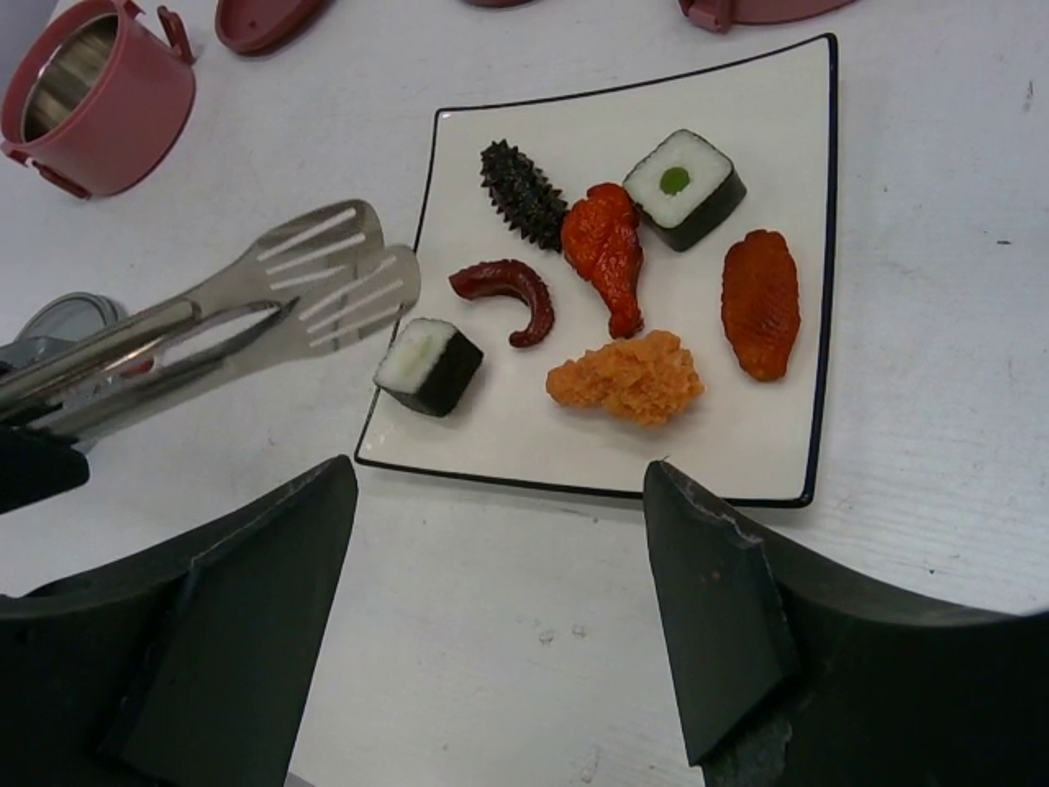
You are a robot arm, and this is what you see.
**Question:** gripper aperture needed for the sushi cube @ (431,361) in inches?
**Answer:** The real-world width of the sushi cube @ (431,361) is close to 1.6 inches.

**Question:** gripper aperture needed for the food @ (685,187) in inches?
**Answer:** The real-world width of the food @ (685,187) is close to 1.7 inches.

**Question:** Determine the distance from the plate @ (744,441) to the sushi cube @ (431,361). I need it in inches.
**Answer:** The sushi cube @ (431,361) lies at a distance from the plate @ (744,441) of about 5.7 inches.

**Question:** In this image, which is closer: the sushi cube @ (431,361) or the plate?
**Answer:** Of the two, the sushi cube @ (431,361) and the plate, the one nearest the camera is the plate.

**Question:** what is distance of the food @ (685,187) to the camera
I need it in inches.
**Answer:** Seen from the camera, the food @ (685,187) lies at a depth of 11.3 inches.

